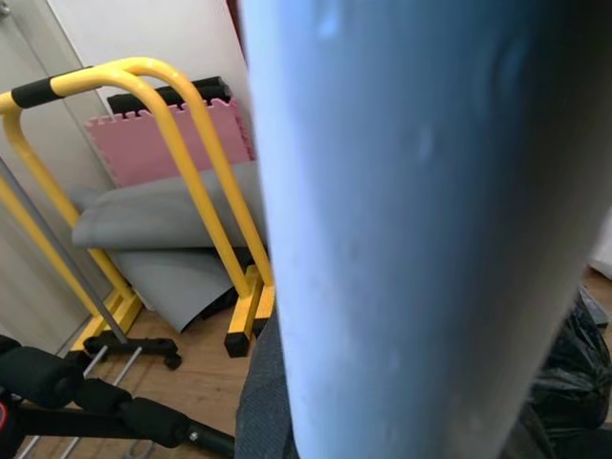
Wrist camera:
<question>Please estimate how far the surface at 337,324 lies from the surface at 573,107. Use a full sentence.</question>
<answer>The direct distance between the surface at 337,324 and the surface at 573,107 works out to 0.045 m.</answer>
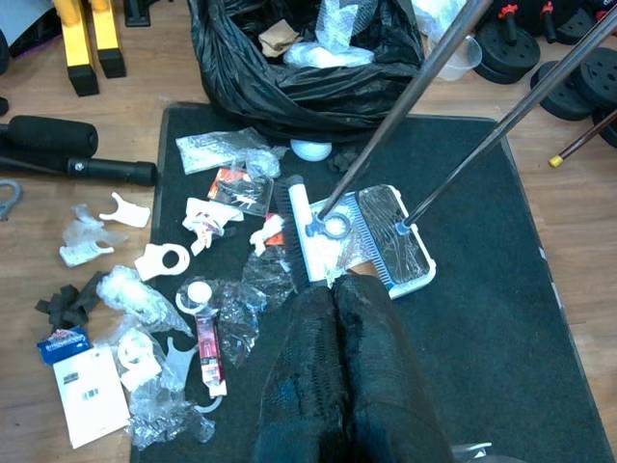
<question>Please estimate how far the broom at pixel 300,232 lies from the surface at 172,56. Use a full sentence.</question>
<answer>The direct distance between the broom at pixel 300,232 and the surface at 172,56 works out to 0.580 m.</answer>
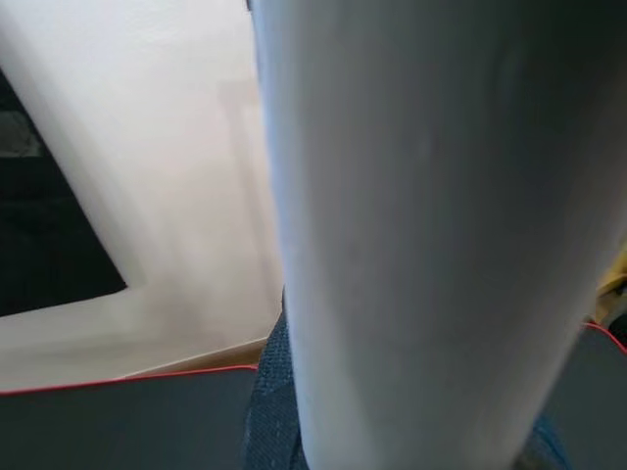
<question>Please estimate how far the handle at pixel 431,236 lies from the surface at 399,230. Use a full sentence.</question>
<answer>The direct distance between the handle at pixel 431,236 and the surface at 399,230 works out to 0.005 m.</answer>
